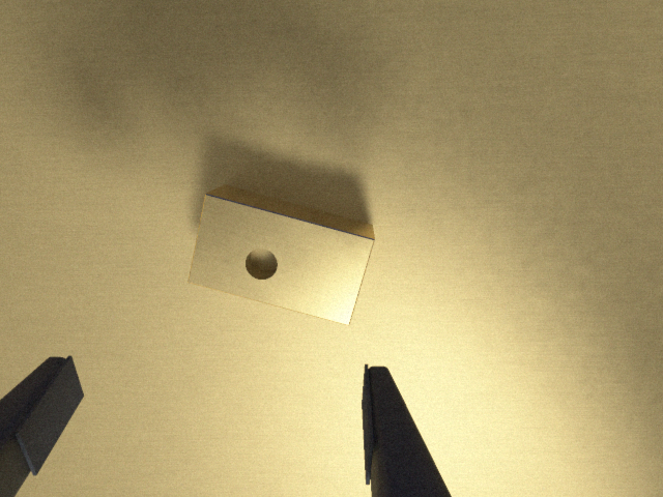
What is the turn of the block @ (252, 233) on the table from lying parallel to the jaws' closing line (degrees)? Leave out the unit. 13
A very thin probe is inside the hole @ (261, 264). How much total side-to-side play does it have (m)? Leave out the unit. 0.014
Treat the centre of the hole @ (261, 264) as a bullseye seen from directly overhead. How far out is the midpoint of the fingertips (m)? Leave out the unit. 0.019
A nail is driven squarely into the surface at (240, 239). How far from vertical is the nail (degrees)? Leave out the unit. 0
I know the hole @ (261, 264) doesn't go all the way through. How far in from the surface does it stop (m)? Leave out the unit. 0.011
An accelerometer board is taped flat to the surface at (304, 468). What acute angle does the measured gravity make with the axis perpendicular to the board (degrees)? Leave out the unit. 0
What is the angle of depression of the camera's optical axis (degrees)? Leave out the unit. 76
